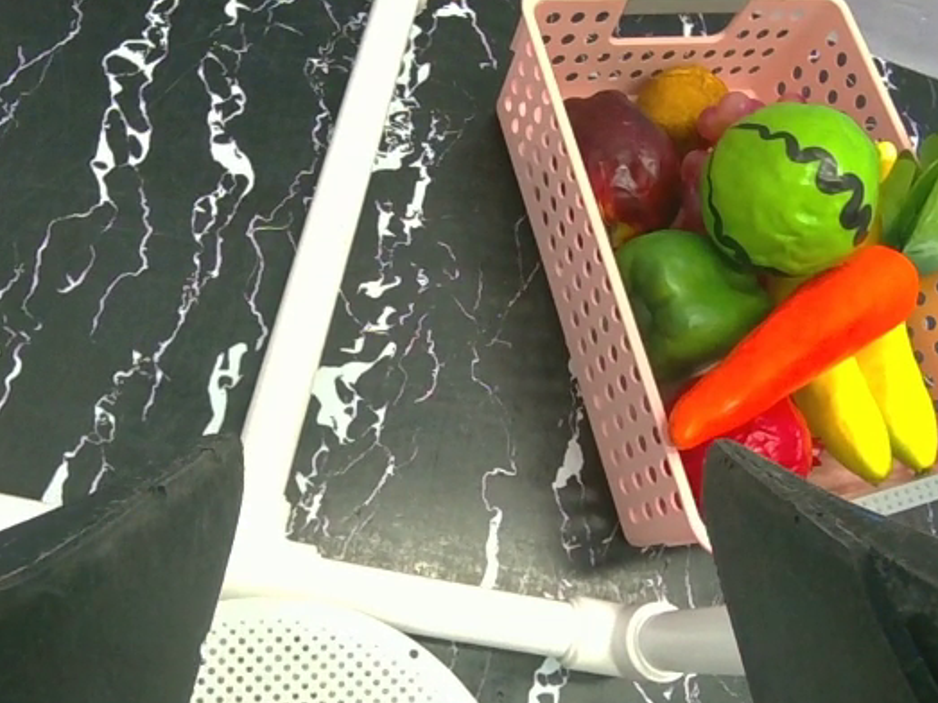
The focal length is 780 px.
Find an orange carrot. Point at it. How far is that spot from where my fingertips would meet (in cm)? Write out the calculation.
Where the fingertips would meet: pixel (468, 456), depth ≈ 14.9 cm
Orange carrot: pixel (856, 298), depth ≈ 36.4 cm
Forward = object depth - fingertip depth = 36.4 - 14.9 = 21.5 cm
Right of the fingertips ≈ 17.9 cm
Down from the fingertips ≈ -4.9 cm
Total distance = sqrt(forward^2 + right^2 + down^2) = sqrt(21.5^2 + 17.9^2 + (-4.9)^2) = 28.4 cm
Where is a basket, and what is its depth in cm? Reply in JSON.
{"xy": [788, 47], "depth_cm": 47.6}
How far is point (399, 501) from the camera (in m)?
0.375
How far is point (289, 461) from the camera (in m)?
0.346
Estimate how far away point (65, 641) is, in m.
0.088
